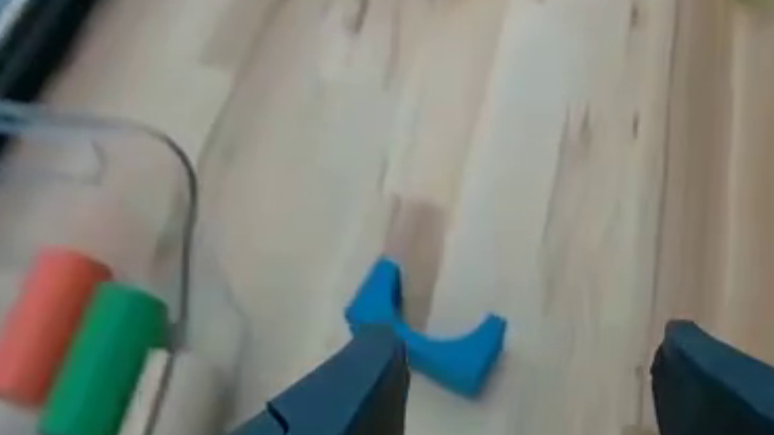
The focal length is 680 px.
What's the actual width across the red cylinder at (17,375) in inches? The red cylinder at (17,375) has a width of 1.1 inches.
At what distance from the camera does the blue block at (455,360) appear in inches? Relative to the camera, the blue block at (455,360) sits at a depth of 10.5 inches.
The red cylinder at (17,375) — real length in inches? A ruler laid along the red cylinder at (17,375) would read about 2.5 inches.
